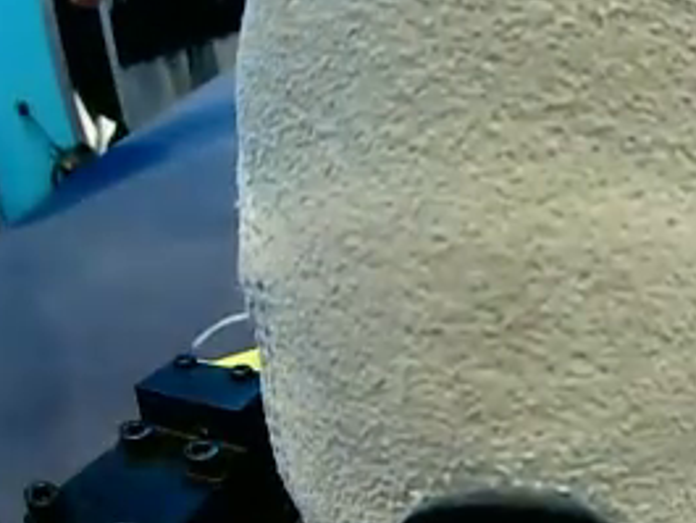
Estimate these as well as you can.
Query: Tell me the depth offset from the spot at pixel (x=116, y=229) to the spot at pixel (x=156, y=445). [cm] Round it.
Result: -23 cm
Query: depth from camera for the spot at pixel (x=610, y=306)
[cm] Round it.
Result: 5 cm
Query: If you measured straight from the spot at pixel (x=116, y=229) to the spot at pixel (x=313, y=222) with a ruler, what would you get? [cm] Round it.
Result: 28 cm
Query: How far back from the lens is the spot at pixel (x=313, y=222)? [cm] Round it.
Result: 6 cm
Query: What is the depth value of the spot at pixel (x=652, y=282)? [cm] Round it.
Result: 5 cm
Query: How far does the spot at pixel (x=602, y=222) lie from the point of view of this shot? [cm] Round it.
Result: 5 cm
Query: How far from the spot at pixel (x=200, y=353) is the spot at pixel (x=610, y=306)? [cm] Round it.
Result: 17 cm
